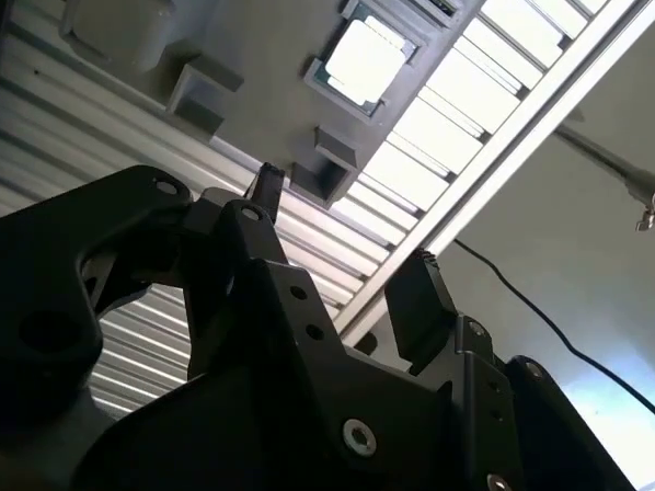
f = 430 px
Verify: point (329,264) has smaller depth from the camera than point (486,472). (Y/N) N.
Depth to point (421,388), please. 3.3 inches.
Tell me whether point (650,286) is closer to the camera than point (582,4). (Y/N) N.
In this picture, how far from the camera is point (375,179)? 13.7 inches.
